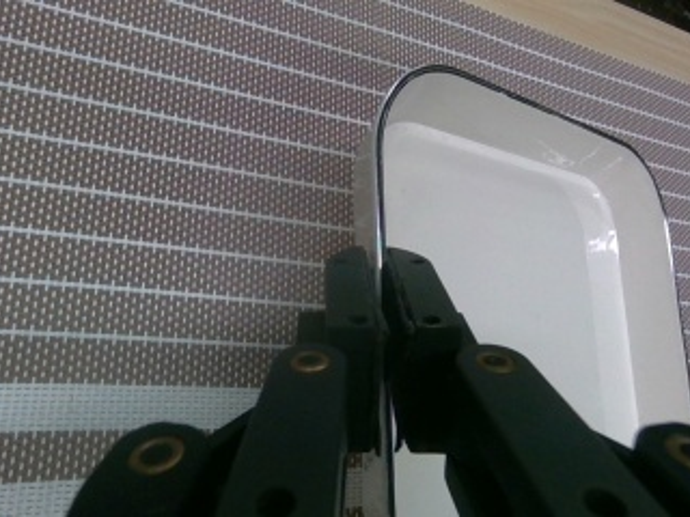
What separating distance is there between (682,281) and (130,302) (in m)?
0.232

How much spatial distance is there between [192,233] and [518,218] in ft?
0.427

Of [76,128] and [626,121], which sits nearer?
[76,128]

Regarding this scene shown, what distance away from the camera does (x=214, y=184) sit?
136mm

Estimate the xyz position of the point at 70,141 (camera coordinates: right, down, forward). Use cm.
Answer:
(-7.4, -3.2, 12.2)

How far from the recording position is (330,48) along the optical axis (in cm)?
16.1

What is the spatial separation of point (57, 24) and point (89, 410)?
10.5 cm

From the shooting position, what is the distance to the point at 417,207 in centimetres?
17.2

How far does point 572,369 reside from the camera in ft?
0.630

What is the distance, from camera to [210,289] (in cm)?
13.1

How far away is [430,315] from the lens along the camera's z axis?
82 millimetres

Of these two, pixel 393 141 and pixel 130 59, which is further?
pixel 393 141

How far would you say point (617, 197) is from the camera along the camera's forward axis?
0.215 m

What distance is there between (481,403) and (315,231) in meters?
0.092

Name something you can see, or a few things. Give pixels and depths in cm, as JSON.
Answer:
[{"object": "plate", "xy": [520, 268], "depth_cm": 18.9}]

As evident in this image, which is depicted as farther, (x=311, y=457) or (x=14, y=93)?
(x=14, y=93)

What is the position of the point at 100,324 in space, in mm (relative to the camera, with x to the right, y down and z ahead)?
(-63, 17, 118)

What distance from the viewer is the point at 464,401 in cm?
7.0
